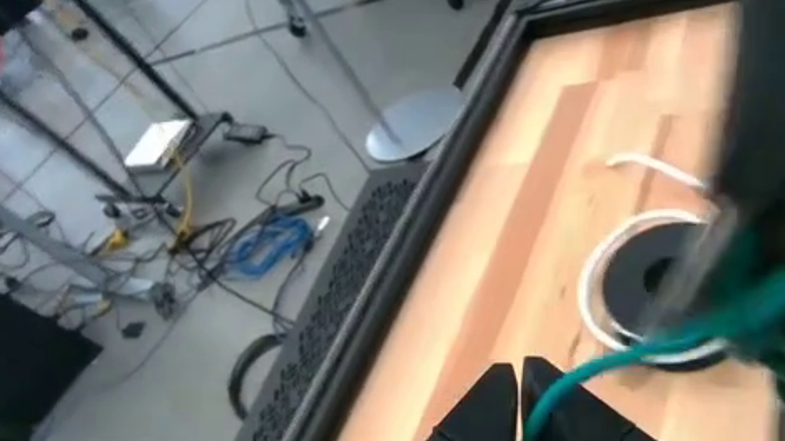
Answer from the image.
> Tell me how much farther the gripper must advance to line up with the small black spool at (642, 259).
16.0 centimetres
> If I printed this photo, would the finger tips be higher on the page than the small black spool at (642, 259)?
no
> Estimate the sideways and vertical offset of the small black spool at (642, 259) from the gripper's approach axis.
7.3 centimetres right, 2.1 centimetres down
